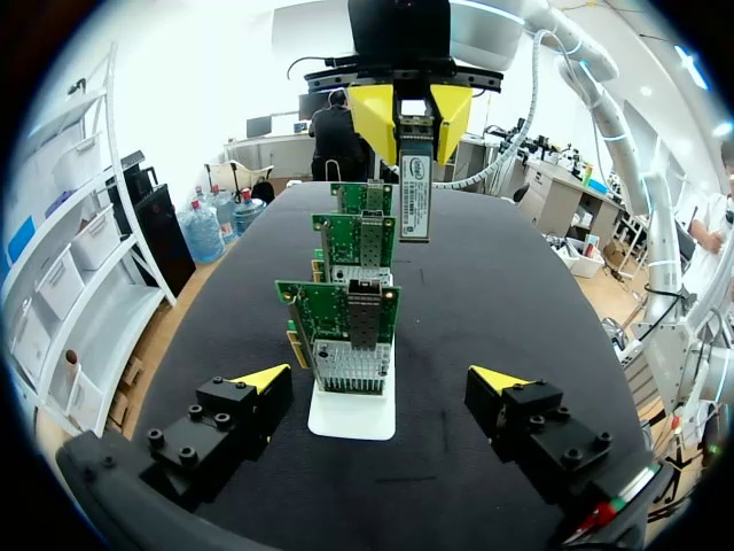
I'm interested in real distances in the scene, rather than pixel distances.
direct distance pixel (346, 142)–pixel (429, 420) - 185.5 cm.
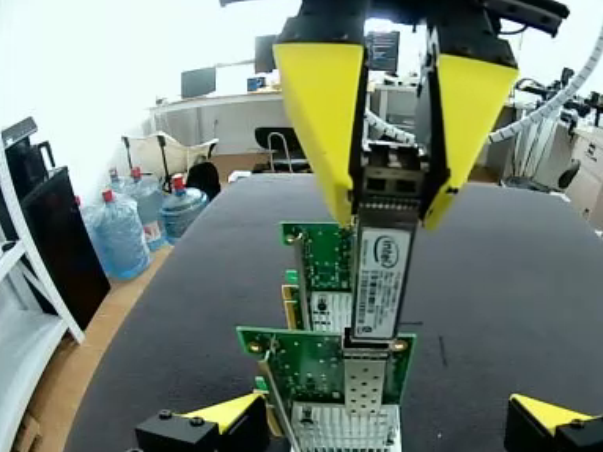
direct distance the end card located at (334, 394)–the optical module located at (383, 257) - 7.4 cm.
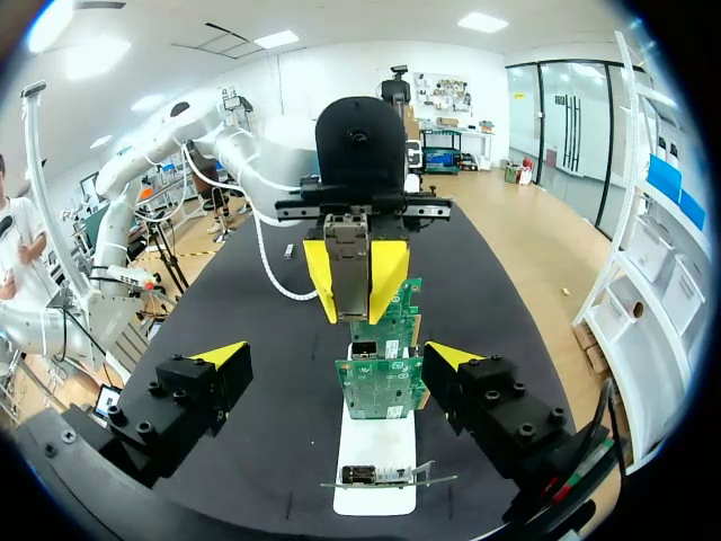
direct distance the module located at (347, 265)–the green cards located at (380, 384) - 10.9 cm.
